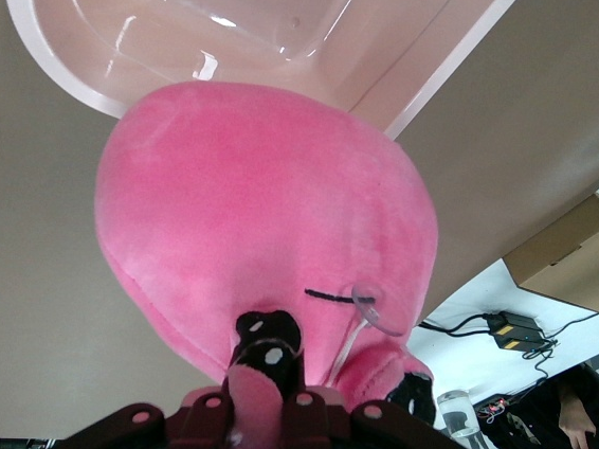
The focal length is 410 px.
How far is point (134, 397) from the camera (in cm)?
86.7
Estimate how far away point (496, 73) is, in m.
0.419
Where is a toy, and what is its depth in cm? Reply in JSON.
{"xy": [256, 209], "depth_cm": 17.7}
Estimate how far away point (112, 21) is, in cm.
26.9
